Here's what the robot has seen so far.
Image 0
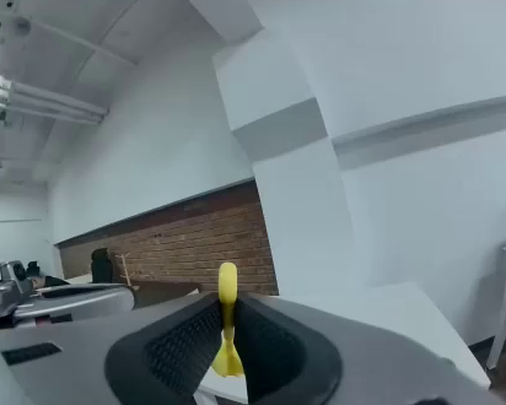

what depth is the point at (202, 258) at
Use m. 1.333 meters or so.
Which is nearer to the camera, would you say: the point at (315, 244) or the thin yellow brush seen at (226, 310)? the thin yellow brush seen at (226, 310)
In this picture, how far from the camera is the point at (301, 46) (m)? Approximately 0.857 meters.
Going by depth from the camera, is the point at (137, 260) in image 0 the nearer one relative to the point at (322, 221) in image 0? No
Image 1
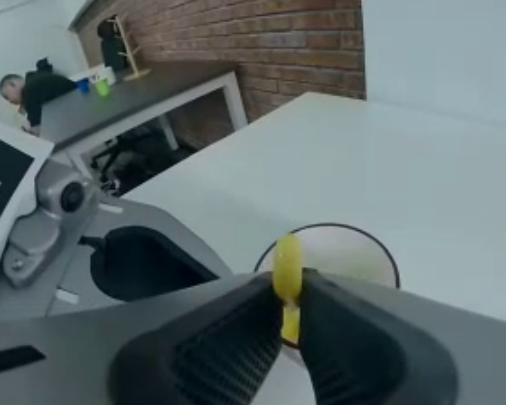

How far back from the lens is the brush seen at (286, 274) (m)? About 0.097 meters from the camera.
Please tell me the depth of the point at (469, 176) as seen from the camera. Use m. Roughly 0.280 meters.
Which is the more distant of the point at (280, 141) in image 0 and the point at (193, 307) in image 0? The point at (280, 141) in image 0, by depth.
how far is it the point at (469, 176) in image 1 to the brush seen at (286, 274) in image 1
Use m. Just about 0.319 meters.
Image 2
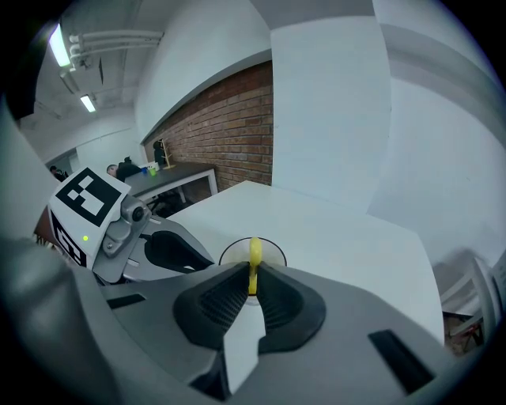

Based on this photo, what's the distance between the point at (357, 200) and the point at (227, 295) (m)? Roughly 0.476 meters.
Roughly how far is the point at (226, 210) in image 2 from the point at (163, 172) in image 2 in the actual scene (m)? Straight line: 1.088 meters.
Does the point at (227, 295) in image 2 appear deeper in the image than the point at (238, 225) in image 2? No
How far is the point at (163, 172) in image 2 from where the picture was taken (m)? About 1.023 meters from the camera.
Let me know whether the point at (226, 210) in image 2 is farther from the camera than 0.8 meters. No
